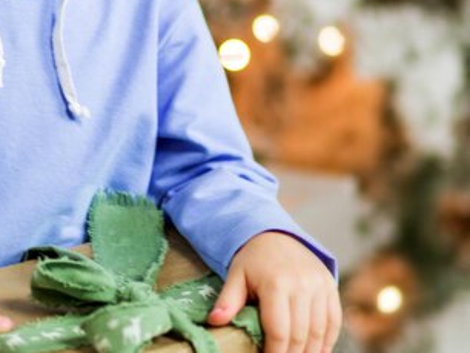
The green ribbon appears at a camera distance of 1.3 m.
